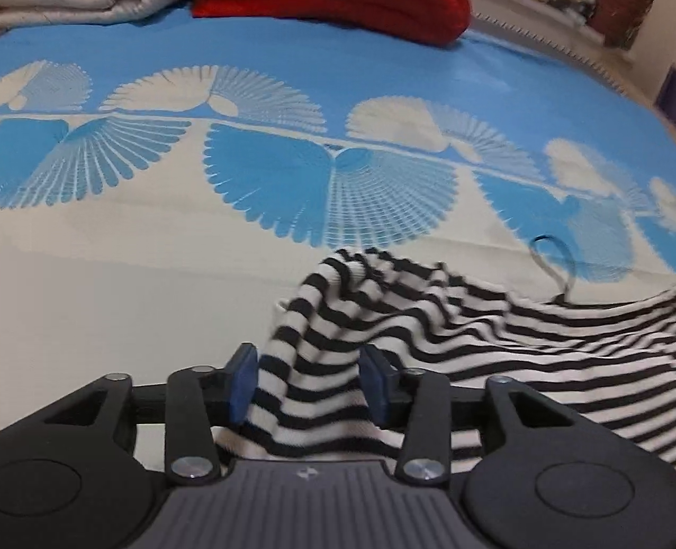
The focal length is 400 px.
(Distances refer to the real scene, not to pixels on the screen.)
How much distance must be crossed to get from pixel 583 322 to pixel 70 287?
425mm

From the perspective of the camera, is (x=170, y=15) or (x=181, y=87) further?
(x=170, y=15)

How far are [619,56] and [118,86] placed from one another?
1.661m

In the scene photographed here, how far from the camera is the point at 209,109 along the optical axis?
396mm

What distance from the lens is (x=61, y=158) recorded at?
1.006 feet

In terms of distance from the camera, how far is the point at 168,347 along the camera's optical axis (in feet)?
0.757

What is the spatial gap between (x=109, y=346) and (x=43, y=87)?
1.390 feet

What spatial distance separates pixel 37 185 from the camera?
281mm

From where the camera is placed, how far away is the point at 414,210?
1.189 ft

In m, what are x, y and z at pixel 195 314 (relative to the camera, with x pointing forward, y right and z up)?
(0.249, -0.095, -0.028)

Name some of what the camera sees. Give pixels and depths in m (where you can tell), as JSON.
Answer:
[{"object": "blue-and-cream bedspread", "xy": [110, 275], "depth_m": 0.250}, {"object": "black-and-white striped garment", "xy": [507, 344]}]

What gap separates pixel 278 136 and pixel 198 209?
133mm

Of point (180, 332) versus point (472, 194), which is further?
point (472, 194)

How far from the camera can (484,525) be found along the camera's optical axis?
0.154 feet

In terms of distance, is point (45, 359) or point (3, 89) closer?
point (45, 359)

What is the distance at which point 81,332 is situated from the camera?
0.219 m

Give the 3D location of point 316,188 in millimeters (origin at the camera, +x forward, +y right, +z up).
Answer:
(350, -19, 79)

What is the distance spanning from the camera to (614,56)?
106.4 centimetres
